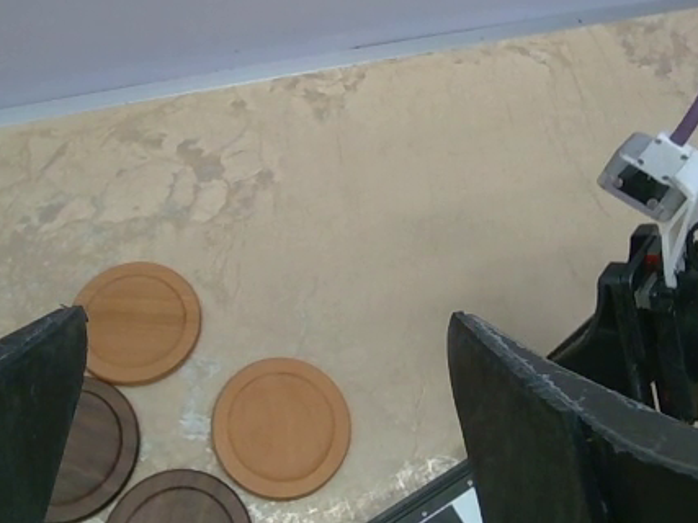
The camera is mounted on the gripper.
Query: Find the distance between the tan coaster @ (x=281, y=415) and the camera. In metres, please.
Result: roughly 0.415m
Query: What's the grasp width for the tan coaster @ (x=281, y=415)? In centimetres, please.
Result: roughly 8.9cm
